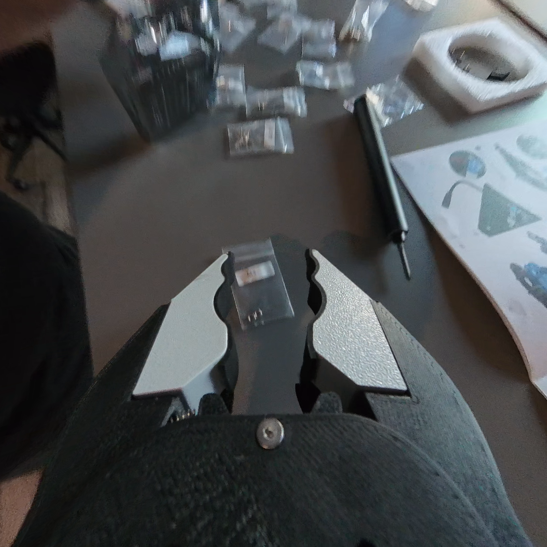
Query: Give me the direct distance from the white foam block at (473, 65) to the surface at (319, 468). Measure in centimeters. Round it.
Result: roughly 44 cm
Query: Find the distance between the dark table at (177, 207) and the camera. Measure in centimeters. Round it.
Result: The camera is 20 cm from the dark table at (177, 207).
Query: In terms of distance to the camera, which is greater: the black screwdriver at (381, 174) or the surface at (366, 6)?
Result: That would be the surface at (366, 6).
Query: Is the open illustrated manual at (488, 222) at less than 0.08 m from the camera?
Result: no
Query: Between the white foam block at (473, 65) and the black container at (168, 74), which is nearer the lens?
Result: Closer: the black container
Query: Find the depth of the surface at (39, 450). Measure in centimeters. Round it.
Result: The depth is 27 cm.
